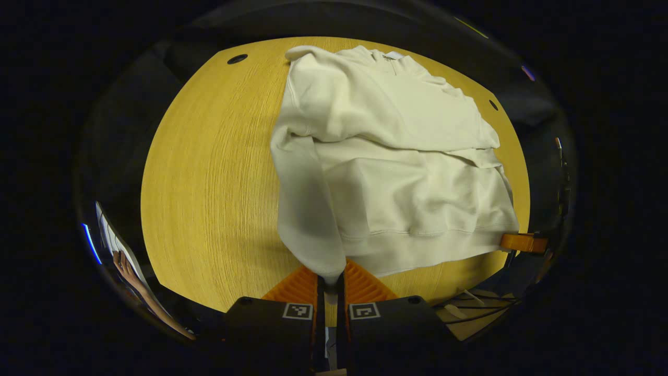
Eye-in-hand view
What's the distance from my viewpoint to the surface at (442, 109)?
It's about 0.185 m away.
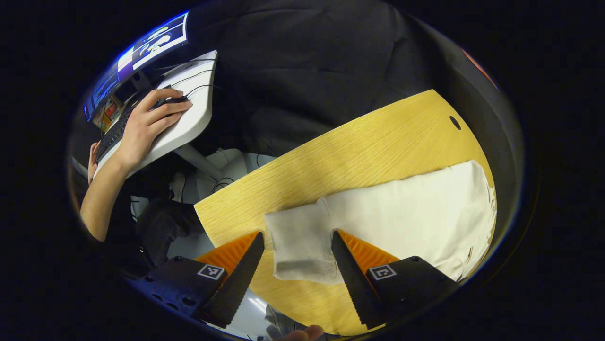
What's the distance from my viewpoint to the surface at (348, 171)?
It's about 0.172 m away.
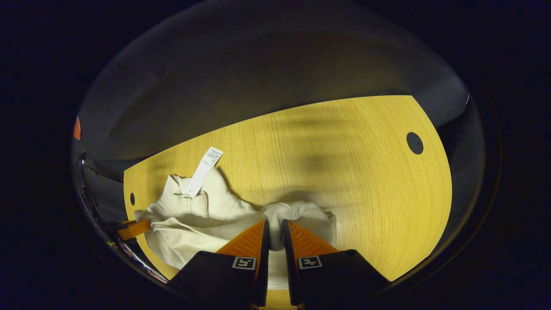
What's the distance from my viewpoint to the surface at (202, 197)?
It's about 0.233 m away.
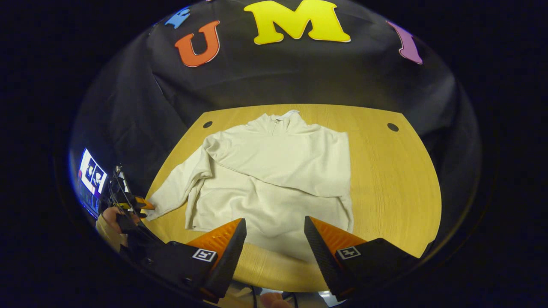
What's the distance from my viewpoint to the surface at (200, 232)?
It's about 0.276 m away.
